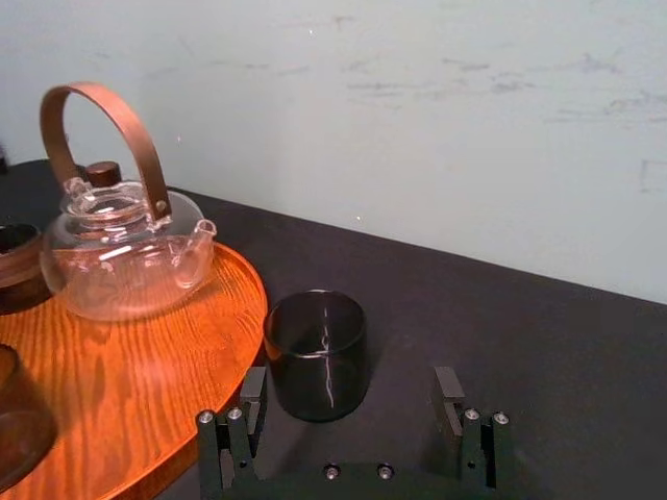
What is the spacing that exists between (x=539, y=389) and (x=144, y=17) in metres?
0.607

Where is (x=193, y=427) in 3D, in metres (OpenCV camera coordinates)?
(-0.091, 0.110, 0.262)

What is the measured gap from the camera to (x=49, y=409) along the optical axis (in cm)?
26.1

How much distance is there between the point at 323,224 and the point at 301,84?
16.3 cm

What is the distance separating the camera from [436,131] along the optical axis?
1.284 ft

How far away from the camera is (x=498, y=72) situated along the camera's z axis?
0.341 m

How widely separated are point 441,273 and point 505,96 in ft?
0.556

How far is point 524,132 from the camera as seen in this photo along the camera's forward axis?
352mm

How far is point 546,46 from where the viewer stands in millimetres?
315

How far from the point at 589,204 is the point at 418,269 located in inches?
6.31

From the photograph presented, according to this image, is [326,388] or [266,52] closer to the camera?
[326,388]

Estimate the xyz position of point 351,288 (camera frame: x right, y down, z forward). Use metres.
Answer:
(0.015, 0.030, 0.392)

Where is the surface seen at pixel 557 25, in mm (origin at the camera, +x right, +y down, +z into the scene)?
(166, -174, 306)

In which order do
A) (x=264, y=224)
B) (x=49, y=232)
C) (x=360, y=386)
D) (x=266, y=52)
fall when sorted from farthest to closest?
(x=264, y=224)
(x=266, y=52)
(x=49, y=232)
(x=360, y=386)

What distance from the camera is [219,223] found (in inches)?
20.84

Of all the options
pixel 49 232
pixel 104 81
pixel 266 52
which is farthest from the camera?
pixel 104 81

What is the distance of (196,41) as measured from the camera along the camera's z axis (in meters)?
0.495

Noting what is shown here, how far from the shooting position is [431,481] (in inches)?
4.69

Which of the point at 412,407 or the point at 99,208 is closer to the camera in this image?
the point at 412,407

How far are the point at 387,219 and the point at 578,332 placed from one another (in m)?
0.221

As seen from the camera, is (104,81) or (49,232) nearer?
(49,232)

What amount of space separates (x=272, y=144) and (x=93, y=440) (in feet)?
1.190

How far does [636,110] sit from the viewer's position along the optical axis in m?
0.306
